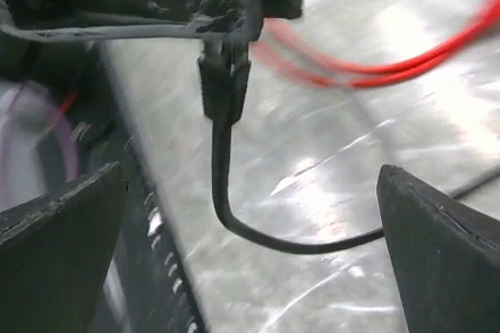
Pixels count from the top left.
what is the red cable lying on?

it's lying on the shiny grey surface.

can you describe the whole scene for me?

a black cable hangs down from a dark part at the top and curves off to the right over a shiny grey surface. there's a blurry loop of red cable at the upper right and a dark, cluttered area on the left. two dark gripper fingers poke in from the lower left and right.

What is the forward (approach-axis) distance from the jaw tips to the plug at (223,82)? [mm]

10 millimeters along the approach axis.

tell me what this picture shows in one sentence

it's a close-up of a black cable with a connector end between two gripper fingers, with a red cable blurred in the background.

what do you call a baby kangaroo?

a joey

